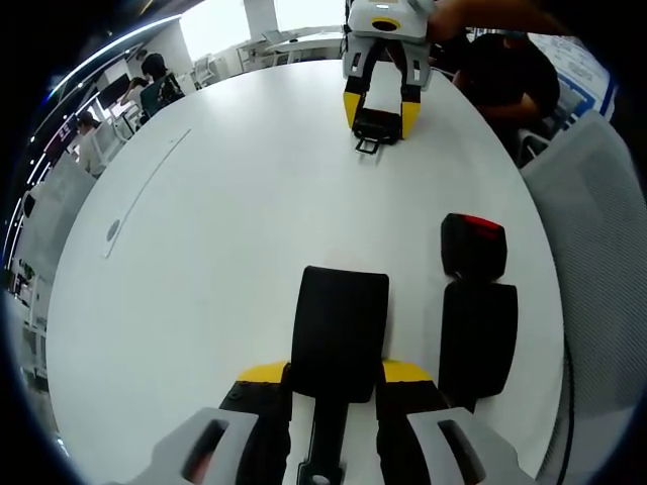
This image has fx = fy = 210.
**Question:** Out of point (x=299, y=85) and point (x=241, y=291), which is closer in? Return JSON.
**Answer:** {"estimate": "point (x=241, y=291)"}

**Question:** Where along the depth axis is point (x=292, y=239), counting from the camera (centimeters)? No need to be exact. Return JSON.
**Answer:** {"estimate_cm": 17}

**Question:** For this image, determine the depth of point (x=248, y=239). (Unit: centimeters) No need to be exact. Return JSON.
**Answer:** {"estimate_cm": 17}

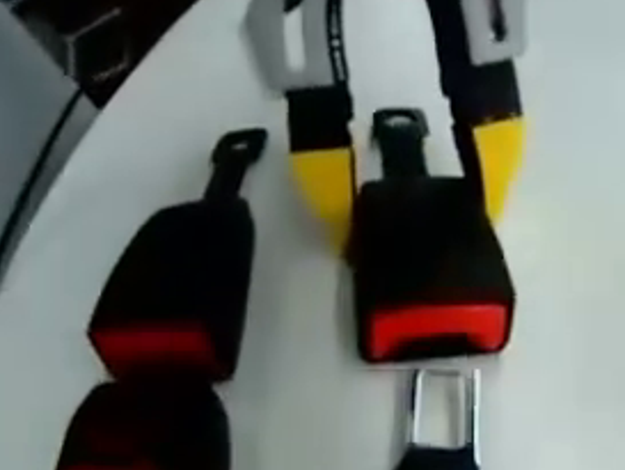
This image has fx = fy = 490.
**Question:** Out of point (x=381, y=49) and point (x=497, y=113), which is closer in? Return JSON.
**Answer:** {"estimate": "point (x=497, y=113)"}

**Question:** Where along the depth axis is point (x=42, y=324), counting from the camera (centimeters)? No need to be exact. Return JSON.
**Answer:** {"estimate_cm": 20}

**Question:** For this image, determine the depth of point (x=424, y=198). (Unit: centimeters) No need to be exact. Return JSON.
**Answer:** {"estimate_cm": 18}

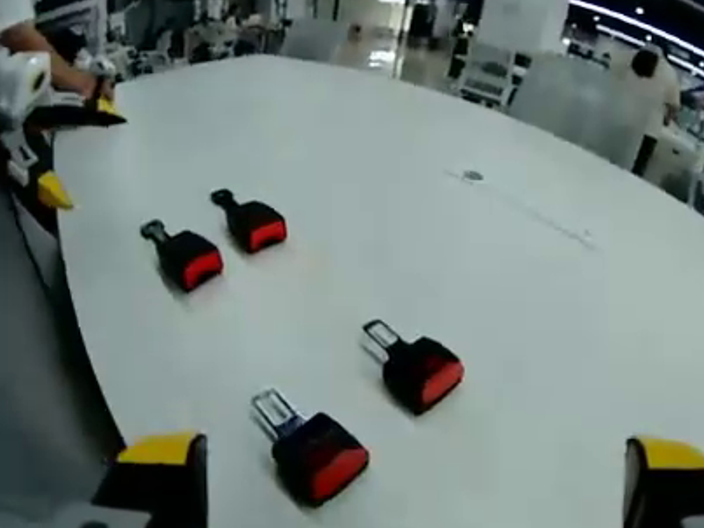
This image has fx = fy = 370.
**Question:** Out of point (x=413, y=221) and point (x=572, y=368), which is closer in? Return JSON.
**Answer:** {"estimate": "point (x=572, y=368)"}

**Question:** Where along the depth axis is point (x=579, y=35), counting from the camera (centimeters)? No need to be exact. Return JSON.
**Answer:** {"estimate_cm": 439}

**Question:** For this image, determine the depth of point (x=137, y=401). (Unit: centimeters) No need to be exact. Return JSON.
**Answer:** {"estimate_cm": 25}

